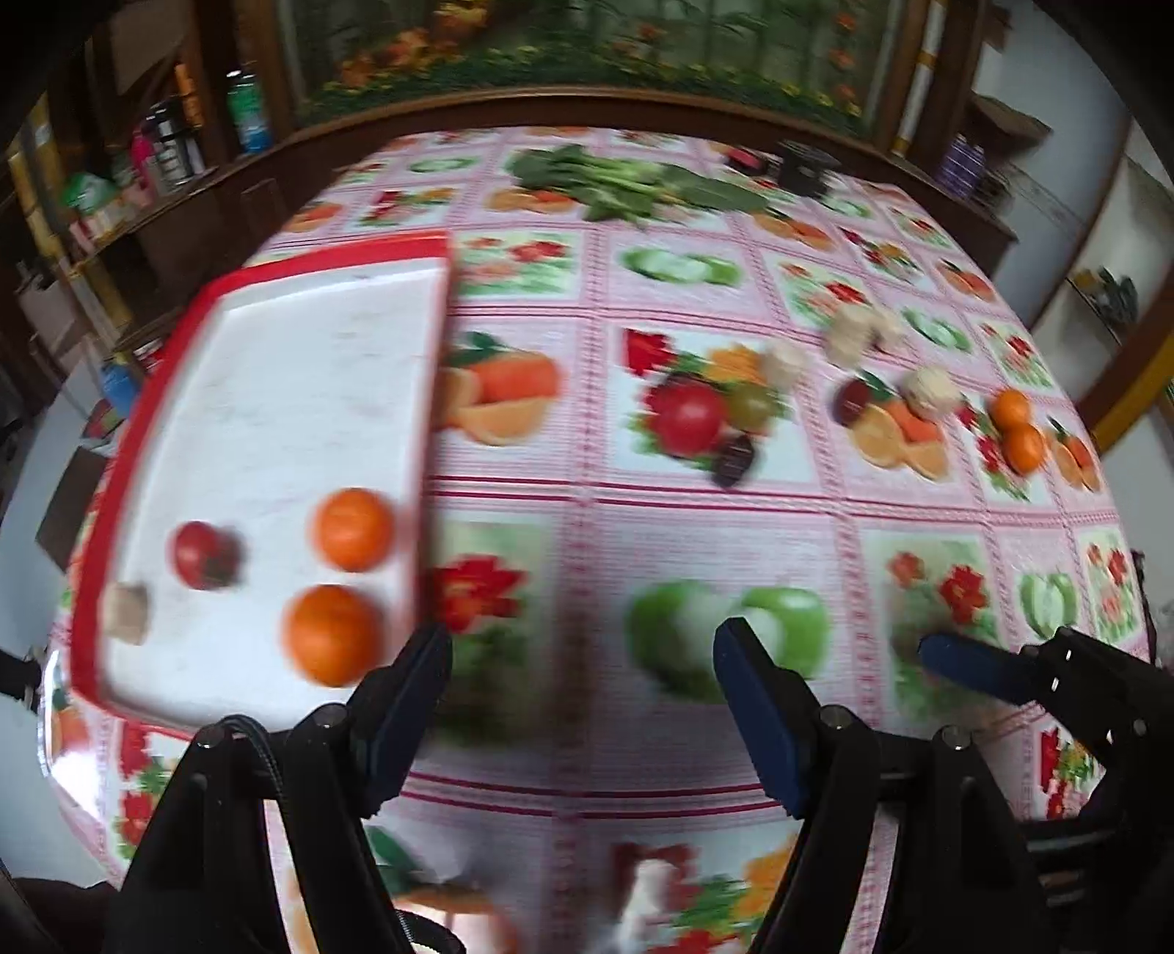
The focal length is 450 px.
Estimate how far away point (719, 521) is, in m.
0.18
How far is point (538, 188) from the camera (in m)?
0.34
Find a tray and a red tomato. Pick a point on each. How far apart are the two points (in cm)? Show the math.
Tray: pixel (291, 389), depth ≈ 20.9 cm
Red tomato: pixel (690, 412), depth ≈ 17.9 cm
Gap across the image ≈ 20.9 cm
Depth gap = 20.9 - 17.9 = 3.0 cm
Total distance = √(gap across the image² + depth gap²) = √(20.9² + 3.0²) = 21.1 cm
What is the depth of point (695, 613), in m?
0.16
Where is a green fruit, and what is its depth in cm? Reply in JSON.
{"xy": [800, 614], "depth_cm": 16.4}
